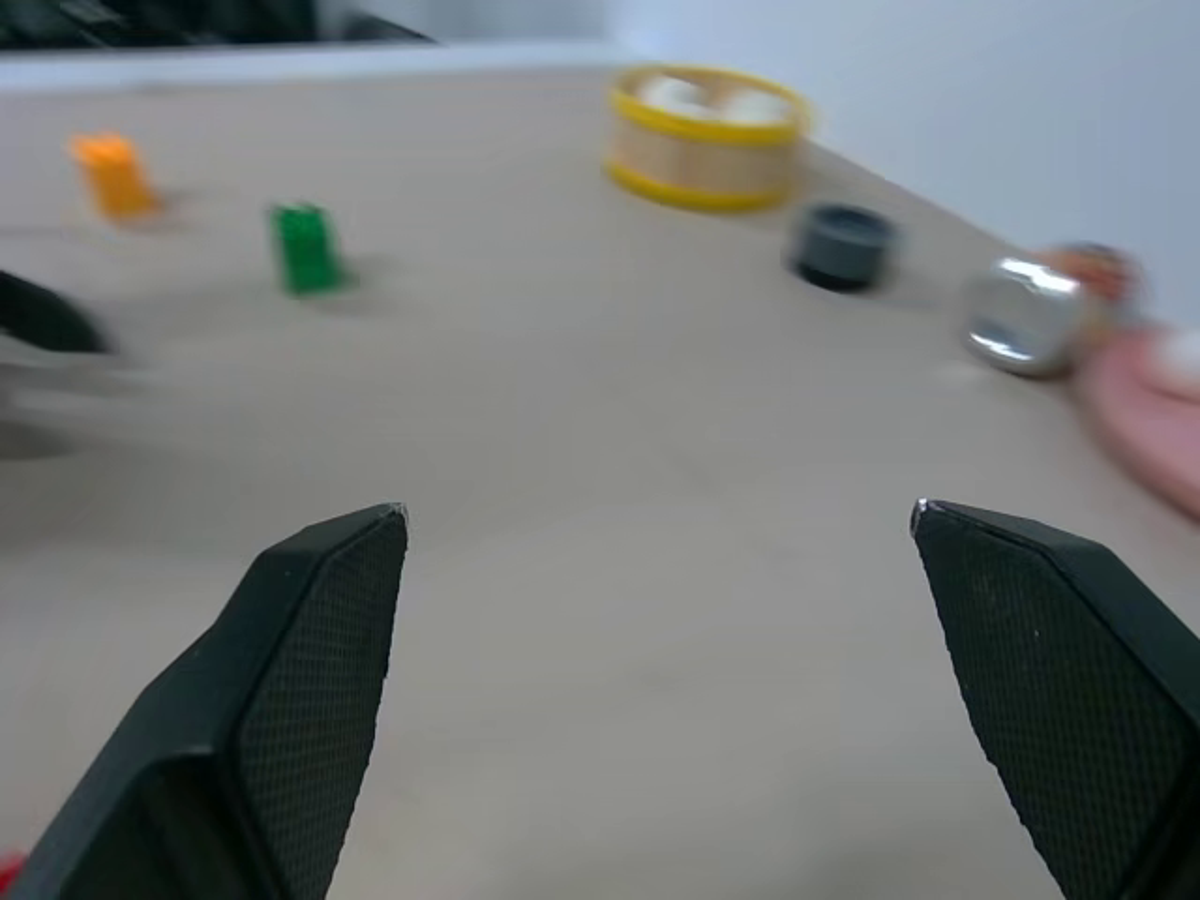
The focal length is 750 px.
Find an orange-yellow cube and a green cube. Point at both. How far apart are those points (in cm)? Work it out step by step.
Orange-yellow cube: pixel (117, 173), depth ≈ 45.0 cm
Green cube: pixel (300, 248), depth ≈ 40.3 cm
Gap across the image ≈ 14.5 cm
Depth gap = 45.0 − 40.3 = 4.7 cm
Distance = √(gap across the image² + depth gap²) = √(14.5² + 4.7²) = 15.2 cm
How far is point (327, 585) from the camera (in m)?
0.072
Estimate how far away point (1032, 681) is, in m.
0.075
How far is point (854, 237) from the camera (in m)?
0.489
